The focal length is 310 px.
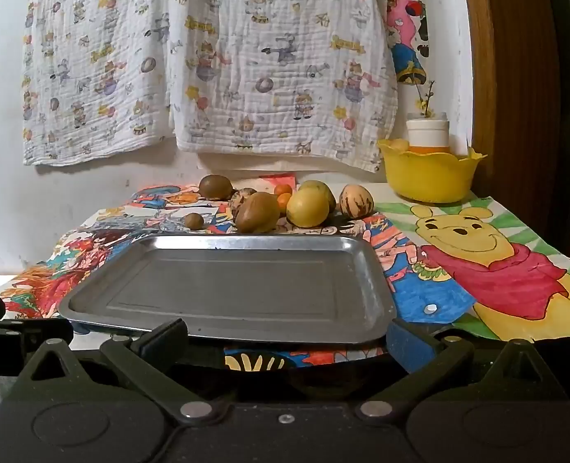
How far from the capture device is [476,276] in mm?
293

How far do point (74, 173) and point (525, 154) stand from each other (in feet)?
3.541

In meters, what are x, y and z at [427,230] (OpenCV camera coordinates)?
(0.209, -0.004, 0.420)

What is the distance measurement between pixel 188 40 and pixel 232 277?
494 millimetres

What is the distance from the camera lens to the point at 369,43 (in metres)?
0.522

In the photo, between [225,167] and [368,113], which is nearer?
[368,113]

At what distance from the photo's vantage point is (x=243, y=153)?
2.054ft

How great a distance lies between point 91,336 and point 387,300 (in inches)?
10.02

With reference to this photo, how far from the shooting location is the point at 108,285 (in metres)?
0.298

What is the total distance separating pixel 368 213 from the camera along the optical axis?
470 millimetres

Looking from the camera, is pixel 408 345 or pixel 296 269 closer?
pixel 408 345

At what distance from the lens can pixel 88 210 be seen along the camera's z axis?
717 millimetres

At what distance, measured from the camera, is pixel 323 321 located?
0.241 m

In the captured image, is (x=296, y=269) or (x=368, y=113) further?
(x=368, y=113)

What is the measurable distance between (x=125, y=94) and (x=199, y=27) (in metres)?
0.228

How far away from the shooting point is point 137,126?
601 mm

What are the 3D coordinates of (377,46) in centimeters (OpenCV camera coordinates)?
(18.4, -37.6, 51.9)

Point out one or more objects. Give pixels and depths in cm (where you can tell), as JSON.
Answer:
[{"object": "yellow bowl", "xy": [427, 177], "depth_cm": 47.9}, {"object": "bare metal tray", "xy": [226, 288], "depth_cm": 29.7}, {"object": "fruits", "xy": [282, 204]}, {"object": "worktop", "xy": [513, 234], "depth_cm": 37.7}]
